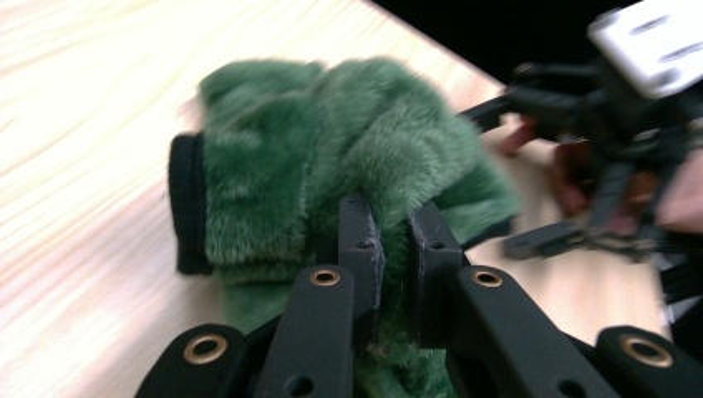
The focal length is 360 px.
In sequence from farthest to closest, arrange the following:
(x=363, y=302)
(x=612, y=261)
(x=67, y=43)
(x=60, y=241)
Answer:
(x=612, y=261) > (x=67, y=43) > (x=60, y=241) > (x=363, y=302)

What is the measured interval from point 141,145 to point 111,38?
0.09 m

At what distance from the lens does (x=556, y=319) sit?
0.21 metres

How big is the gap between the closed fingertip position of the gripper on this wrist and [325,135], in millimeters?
41

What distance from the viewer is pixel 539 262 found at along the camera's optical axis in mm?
238

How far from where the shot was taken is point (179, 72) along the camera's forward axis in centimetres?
22.1

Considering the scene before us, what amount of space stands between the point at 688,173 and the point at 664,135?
0.04 meters

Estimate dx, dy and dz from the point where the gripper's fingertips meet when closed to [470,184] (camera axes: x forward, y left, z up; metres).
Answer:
(0.023, -0.035, 0.013)

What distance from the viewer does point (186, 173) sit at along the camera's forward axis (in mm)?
112

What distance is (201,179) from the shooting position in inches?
4.49

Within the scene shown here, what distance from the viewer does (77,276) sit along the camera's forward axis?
0.462ft

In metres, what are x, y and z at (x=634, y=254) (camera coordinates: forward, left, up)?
(0.189, -0.149, -0.029)

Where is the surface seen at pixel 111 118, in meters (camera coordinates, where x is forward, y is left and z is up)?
(0.186, 0.125, 0.042)

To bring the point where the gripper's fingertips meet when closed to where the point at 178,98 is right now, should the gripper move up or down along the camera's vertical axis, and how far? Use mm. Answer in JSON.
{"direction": "up", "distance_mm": 66}

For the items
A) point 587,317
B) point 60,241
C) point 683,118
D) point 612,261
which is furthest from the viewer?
point 612,261

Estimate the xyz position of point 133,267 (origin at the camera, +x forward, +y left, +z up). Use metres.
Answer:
(0.150, 0.091, -0.029)

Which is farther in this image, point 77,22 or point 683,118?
point 77,22

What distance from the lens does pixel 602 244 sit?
0.19 meters

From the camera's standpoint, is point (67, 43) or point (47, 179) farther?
point (67, 43)

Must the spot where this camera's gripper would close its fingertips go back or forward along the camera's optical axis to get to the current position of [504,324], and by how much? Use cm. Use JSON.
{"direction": "back", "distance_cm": 5.4}

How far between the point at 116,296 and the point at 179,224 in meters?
0.06

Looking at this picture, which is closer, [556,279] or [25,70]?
[25,70]

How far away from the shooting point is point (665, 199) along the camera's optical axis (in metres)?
0.19

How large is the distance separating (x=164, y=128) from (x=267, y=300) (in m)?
0.12

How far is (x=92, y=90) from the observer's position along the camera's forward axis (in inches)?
7.55

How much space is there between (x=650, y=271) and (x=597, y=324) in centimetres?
9.5

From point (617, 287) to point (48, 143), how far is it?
0.35 meters
